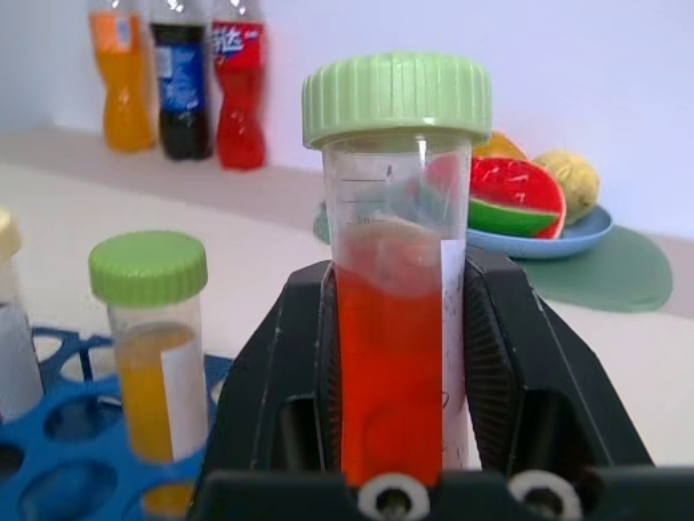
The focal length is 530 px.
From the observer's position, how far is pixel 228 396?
0.221ft

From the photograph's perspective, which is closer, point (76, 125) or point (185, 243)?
point (185, 243)

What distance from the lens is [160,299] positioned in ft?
0.501

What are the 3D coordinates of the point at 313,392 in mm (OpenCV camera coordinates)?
(-4, 17, 66)

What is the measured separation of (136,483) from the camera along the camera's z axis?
0.175 meters

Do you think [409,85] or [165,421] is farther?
[165,421]

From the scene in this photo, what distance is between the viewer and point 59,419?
0.201 m

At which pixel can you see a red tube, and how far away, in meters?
(390,335), 0.090 meters

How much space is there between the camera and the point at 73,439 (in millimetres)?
199

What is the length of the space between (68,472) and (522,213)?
0.379 m

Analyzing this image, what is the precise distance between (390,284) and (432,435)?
0.029 meters

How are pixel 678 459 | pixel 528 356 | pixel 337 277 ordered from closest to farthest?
pixel 528 356
pixel 337 277
pixel 678 459

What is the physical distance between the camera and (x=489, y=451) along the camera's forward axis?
75 mm

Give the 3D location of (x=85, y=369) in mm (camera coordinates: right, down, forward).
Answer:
(-118, 50, 237)

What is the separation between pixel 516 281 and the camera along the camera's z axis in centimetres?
8.3

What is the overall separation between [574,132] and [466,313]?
54.8 cm

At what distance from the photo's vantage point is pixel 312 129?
8.8 cm
